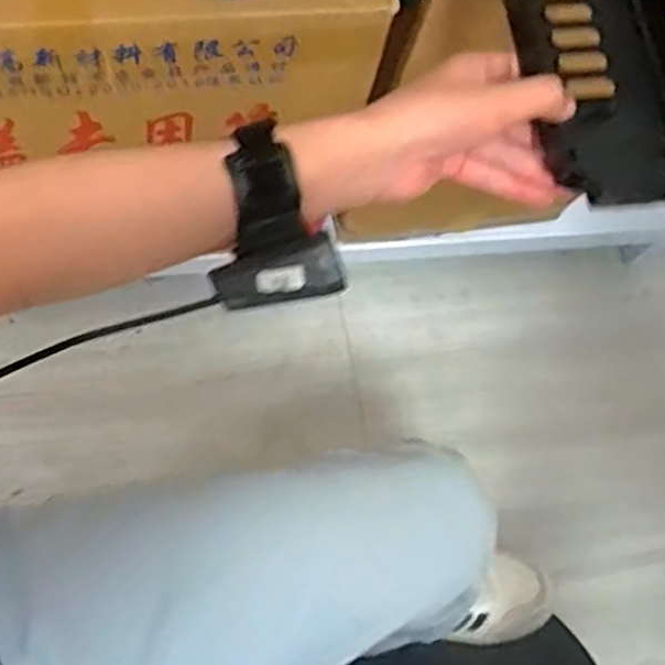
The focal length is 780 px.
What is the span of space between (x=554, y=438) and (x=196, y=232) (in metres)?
0.921

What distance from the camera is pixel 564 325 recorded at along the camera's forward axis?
130.6 cm

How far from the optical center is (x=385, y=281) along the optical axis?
124.2 centimetres

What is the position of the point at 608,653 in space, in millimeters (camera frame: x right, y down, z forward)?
(354, 419, 1146)

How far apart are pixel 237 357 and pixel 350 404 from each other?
0.604 ft

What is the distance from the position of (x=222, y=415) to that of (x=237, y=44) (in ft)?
1.870

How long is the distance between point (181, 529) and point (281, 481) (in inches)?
2.76

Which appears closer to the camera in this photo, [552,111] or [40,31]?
[552,111]

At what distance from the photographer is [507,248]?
1.206 m

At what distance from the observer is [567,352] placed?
1.286 m

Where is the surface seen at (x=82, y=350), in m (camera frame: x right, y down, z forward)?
(-0.373, 0.027, 1.120)

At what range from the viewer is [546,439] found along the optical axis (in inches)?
47.83

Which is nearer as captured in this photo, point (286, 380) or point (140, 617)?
point (140, 617)

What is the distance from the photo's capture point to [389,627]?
531mm

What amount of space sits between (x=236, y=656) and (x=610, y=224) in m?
0.898

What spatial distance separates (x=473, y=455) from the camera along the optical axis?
118.0 cm

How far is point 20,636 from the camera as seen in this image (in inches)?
17.40

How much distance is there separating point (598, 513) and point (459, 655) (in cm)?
34.5

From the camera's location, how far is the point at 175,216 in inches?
15.54

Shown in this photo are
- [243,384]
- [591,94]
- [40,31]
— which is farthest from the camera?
[243,384]

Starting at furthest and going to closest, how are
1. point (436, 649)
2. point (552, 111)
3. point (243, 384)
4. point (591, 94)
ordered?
point (243, 384) > point (436, 649) > point (591, 94) > point (552, 111)

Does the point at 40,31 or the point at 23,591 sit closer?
the point at 23,591

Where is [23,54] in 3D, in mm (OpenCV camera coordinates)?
(-261, -236, 611)
